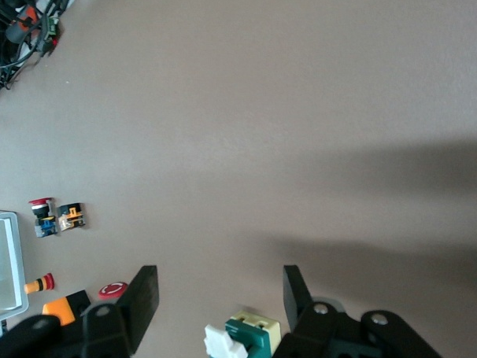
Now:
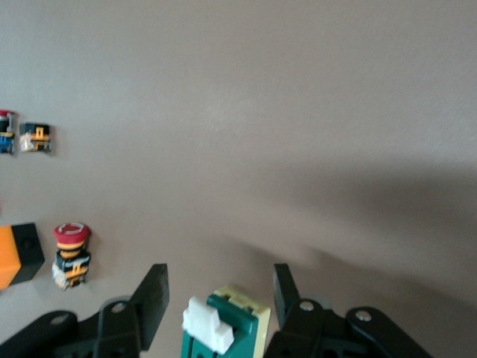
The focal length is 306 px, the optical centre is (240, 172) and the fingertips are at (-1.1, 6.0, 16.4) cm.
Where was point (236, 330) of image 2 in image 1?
[251, 346]
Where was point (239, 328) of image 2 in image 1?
[254, 344]
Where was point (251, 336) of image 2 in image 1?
[265, 349]
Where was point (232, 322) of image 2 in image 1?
[246, 340]
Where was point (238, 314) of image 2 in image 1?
[250, 332]
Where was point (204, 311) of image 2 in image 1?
[217, 335]
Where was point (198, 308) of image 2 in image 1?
[213, 333]
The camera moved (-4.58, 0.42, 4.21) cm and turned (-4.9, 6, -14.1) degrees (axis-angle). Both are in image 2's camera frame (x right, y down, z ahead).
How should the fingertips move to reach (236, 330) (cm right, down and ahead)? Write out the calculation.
Same point in image 1: (251, 346)
Lens distortion: small
Without the rotation = (251, 346) rotated by (4.9, -6, 14.1) degrees = (181, 308)
Parallax in x = 181 - 236 = -55 px
Pixels from centre = 181 - 240 = -59 px
Depth = (focal length * move right - pixels from centre * move ahead) / parallax = (306 * (-4.58) - (-59) * 4.21) / (-55) = (-1401.48 - (-248.39)) / (-55) = -1153.09 / (-55) = 21.0 cm
Right of the camera = (x - centre x) * depth / focal length = (236 - 240) * 21.0 / 306 = -0.3 cm
Down from the camera = (y - centre y) * depth / focal length = (330 - 172) * 21.0 / 306 = 10.8 cm
From the fingertips = (right, down, depth) - fingertips = (-0.3, 10.8, 21.0) - (-1.1, 6.0, 16.4) = (0.8, 4.8, 4.6) cm
If I closed now, would that point be between the fingertips? no
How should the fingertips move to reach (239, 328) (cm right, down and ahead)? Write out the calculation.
Same point in image 1: (254, 344)
Lens distortion: small
Without the rotation = (254, 344) rotated by (4.9, -6, 14.1) degrees = (185, 307)
Parallax in x = 185 - 239 = -54 px
Pixels from centre = 185 - 240 = -55 px
Depth = (focal length * move right - pixels from centre * move ahead) / parallax = (306 * (-4.58) - (-55) * 4.21) / (-54) = (-1401.48 - (-231.55)) / (-54) = -1169.93 / (-54) = 21.7 cm
Right of the camera: about 0.0 cm
Down from the camera: about 11.2 cm
From the fingertips = (right, down, depth) - fingertips = (0.0, 11.2, 21.7) - (-1.1, 6.0, 16.4) = (1.1, 5.2, 5.3) cm
If I closed now, would that point be between the fingertips? no
